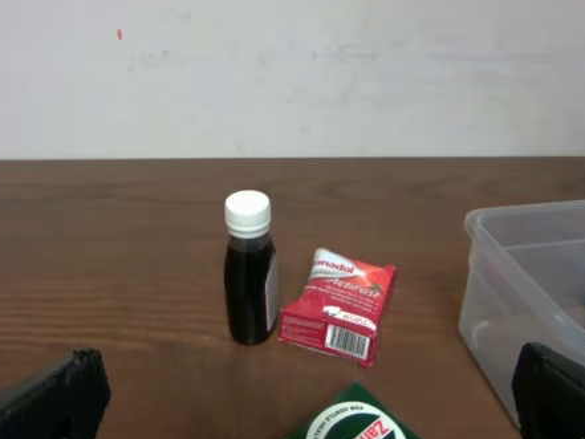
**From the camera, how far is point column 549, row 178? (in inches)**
About 22.0 in

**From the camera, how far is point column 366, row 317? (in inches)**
About 11.8 in

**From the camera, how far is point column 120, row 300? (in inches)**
About 14.5 in

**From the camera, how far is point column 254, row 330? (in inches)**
About 12.4 in

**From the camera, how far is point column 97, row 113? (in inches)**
About 22.9 in

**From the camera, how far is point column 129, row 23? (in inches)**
About 20.5 in

